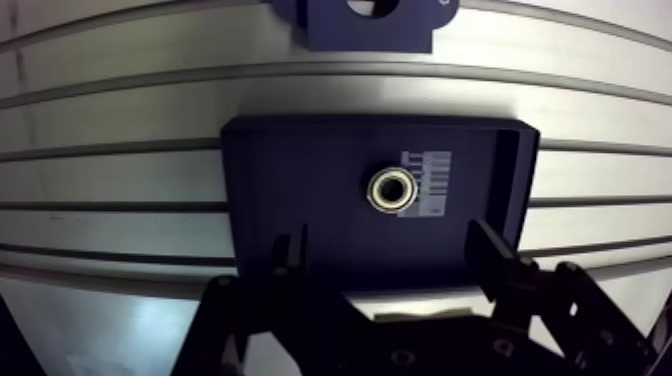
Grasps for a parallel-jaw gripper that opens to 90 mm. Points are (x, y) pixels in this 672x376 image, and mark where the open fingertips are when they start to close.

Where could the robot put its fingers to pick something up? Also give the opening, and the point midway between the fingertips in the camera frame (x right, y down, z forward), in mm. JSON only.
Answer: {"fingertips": [[433, 294], [435, 264]], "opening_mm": 30, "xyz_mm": [91, 71, 296]}

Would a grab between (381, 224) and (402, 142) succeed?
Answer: Yes

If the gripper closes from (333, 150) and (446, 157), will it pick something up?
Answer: No

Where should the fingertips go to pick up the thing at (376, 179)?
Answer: [[354, 202], [426, 168]]

